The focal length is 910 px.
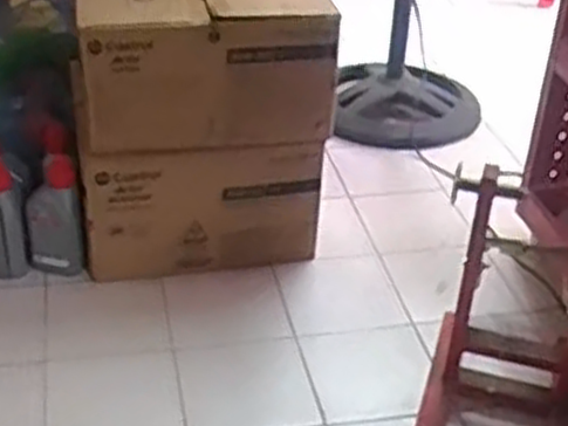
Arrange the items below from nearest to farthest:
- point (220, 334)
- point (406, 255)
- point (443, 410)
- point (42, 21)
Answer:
point (443, 410), point (220, 334), point (406, 255), point (42, 21)

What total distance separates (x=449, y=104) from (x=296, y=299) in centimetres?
81.0

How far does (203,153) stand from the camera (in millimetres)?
1524

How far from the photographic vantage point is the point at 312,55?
1.48 meters

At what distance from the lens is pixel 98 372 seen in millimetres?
1411

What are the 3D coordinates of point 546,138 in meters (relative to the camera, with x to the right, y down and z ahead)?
(0.477, -0.135, 1.685)

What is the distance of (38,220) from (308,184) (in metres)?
0.48

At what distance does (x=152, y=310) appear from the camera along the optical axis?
1.54m

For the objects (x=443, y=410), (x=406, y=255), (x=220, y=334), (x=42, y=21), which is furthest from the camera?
(x=42, y=21)

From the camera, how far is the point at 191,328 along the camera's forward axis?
4.964ft

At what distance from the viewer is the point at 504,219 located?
66.33 inches

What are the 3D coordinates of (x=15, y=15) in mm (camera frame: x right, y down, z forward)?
(-615, -453, 2059)

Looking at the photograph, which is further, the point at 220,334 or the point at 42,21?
the point at 42,21

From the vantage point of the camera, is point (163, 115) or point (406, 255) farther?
point (406, 255)

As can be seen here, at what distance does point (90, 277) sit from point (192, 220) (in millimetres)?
210

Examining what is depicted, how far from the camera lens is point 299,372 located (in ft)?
4.72

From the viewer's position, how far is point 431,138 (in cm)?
215.4

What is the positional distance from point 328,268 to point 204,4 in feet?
1.76

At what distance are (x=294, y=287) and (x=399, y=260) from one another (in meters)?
0.21

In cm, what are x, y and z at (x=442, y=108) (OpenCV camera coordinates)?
(37.5, -24.9, 219.0)

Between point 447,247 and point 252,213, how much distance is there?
1.331ft

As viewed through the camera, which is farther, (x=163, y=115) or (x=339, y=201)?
(x=339, y=201)

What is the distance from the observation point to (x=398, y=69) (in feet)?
7.35
